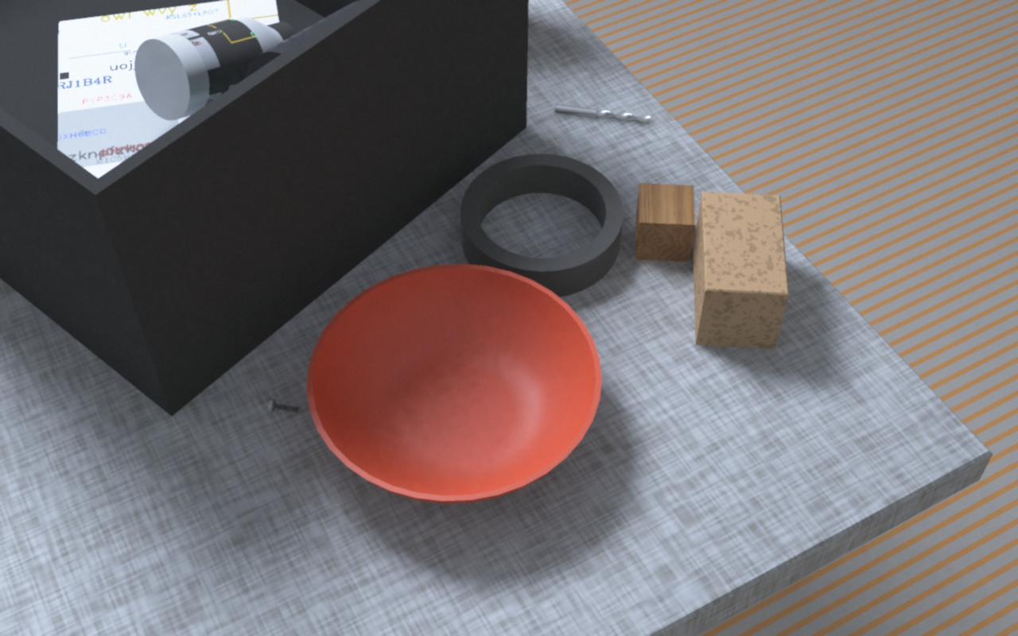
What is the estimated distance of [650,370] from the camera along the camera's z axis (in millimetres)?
729

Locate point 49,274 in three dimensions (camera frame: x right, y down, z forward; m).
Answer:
(-0.245, -0.023, 0.699)

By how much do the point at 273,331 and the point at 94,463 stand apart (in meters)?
0.122

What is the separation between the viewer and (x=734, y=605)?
65.6cm

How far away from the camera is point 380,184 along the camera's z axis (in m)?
0.753

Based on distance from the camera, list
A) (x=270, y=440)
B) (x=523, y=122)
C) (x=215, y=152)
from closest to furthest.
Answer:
(x=215, y=152) < (x=270, y=440) < (x=523, y=122)

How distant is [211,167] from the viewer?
62.9cm

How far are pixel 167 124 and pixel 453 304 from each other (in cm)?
23.0

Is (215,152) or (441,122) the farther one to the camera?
(441,122)

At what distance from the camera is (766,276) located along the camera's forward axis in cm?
70.9

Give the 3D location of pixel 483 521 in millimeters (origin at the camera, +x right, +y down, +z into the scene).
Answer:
(-13, 104, 668)

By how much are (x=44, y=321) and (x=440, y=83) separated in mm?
264

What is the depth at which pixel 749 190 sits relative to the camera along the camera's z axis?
1.706 metres

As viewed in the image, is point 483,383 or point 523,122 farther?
point 523,122

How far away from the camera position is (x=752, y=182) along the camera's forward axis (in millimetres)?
1715

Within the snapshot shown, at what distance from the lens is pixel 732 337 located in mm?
732

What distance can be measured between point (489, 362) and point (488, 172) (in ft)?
0.427
